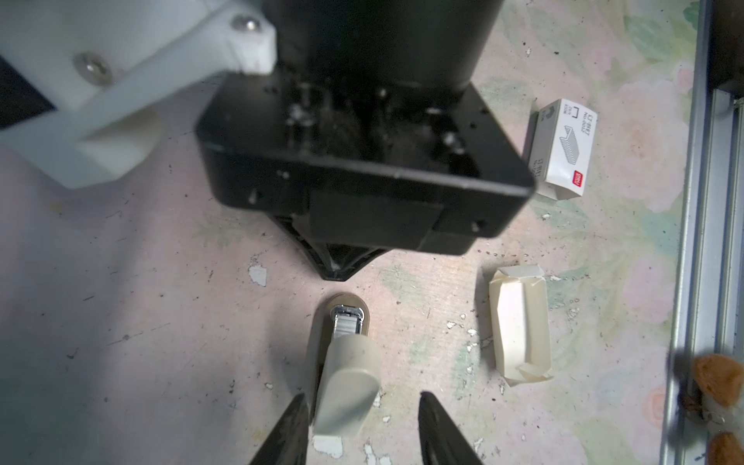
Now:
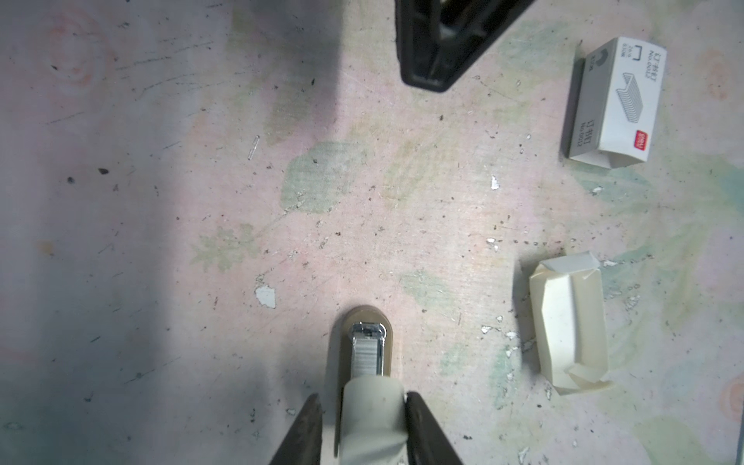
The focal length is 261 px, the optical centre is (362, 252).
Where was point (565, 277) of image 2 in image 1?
[518, 283]
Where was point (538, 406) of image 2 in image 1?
[493, 399]
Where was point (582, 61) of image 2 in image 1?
[537, 113]
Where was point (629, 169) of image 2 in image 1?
[571, 202]
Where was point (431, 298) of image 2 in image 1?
[405, 292]
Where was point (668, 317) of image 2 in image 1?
[602, 329]
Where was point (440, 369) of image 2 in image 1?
[408, 357]
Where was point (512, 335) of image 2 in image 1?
[472, 332]
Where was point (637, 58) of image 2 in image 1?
[575, 116]
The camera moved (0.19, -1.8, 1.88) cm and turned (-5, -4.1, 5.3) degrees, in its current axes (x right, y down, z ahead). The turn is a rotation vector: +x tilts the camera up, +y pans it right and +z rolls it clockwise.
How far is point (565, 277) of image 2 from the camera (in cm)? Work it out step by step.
Same point in image 1: (518, 283)
Lens distortion: small
Corrected for the turn = (518, 283) rotated by (5, 4.1, -5.3) degrees = (545, 245)
Shift in y = 245 - 277 = -32 px
Pixels from centre = 245 - 252 = -7 px
Depth = (focal length · move down - pixels from centre · move ahead) / shift = (261 · (-1.8) - (-7) · 1.88) / (-32) = (-469.8 - (-13.16)) / (-32) = -456.64 / (-32) = 14.3 cm
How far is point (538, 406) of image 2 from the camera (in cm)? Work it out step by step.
Same point in image 1: (493, 399)
Lens distortion: small, but non-square pixels can throw off triangulation
Depth by eye ≈ 15.6 cm
